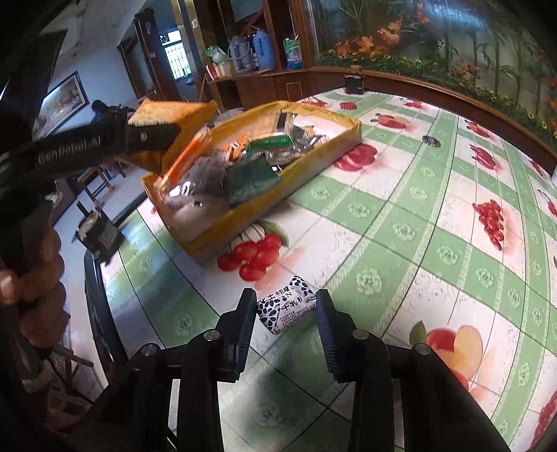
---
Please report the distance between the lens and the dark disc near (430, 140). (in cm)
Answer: 28.8
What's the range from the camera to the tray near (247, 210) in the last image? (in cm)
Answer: 20.4
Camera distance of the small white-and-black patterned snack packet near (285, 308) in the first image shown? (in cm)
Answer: 12.0
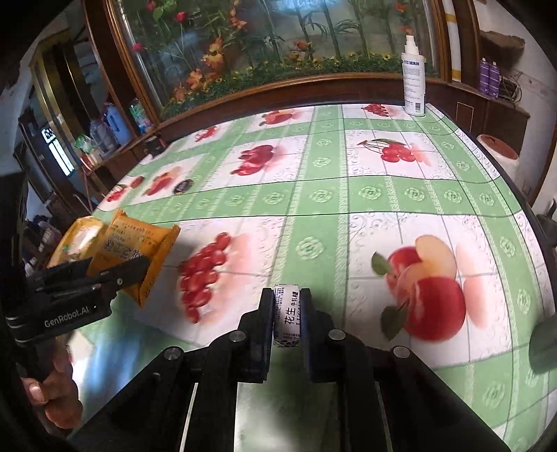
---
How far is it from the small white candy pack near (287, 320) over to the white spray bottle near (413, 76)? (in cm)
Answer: 44.5
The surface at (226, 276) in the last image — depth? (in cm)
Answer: 18.0
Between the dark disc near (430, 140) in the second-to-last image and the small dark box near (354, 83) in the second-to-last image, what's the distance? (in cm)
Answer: 33.6
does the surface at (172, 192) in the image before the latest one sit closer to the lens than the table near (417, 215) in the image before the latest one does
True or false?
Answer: false
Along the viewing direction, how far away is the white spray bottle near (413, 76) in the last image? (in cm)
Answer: 25.6
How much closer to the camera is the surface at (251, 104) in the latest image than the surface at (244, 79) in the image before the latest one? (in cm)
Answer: 29.8
